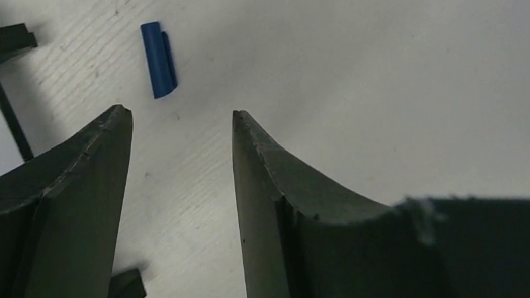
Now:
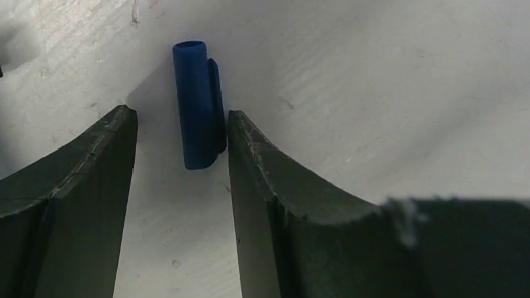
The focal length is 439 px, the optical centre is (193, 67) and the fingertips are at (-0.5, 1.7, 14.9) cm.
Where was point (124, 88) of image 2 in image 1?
[112, 53]
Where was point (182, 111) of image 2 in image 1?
[149, 64]
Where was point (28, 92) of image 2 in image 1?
[52, 59]
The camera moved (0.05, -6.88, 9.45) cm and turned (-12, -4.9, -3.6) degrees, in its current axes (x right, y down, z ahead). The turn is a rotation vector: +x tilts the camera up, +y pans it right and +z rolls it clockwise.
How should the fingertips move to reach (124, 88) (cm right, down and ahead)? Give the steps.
Match in image 1: (112, 53)
Lens distortion: small
With the camera's turn undone = (112, 53) rotated by (12, 4.9, 3.6) degrees = (153, -44)
Disparity in y = -44 - 88 = -132 px
Pixels from centre = -44 - 67 = -111 px
Depth = (focal length * move down - pixels from centre * move ahead) / disparity = (439 * (-6.88) - (-111) * 9.45) / (-132) = (-3020.32 - (-1048.95)) / (-132) = -1971.37 / (-132) = 14.9 cm
Right of the camera = (x - centre x) * depth / focal length = (124 - 193) * 14.9 / 439 = -2.3 cm
Down from the camera = (y - centre y) * depth / focal length = (88 - 67) * 14.9 / 439 = 0.7 cm
Offset = (right, down, depth) - fingertips = (-2.3, 0.7, 14.9) - (-0.5, 1.7, 14.9) = (-1.8, -1.0, 0.0) cm
Between the fingers? maybe
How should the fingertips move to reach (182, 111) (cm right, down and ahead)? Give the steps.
Match in image 1: (149, 64)
Lens distortion: small
With the camera's turn undone = (149, 64) rotated by (12, 4.9, 3.6) degrees = (189, -31)
Disparity in y = -31 - 111 = -142 px
Pixels from centre = -31 - 67 = -98 px
Depth = (focal length * move down - pixels from centre * move ahead) / disparity = (439 * (-6.88) - (-98) * 9.45) / (-142) = (-3020.32 - (-926.1)) / (-142) = -2094.22 / (-142) = 14.7 cm
Right of the camera = (x - centre x) * depth / focal length = (182 - 193) * 14.7 / 439 = -0.4 cm
Down from the camera = (y - centre y) * depth / focal length = (111 - 67) * 14.7 / 439 = 1.5 cm
Offset = (right, down, depth) - fingertips = (-0.4, 1.5, 14.7) - (-0.5, 1.7, 14.9) = (0.1, -0.2, -0.2) cm
Between the fingers? yes
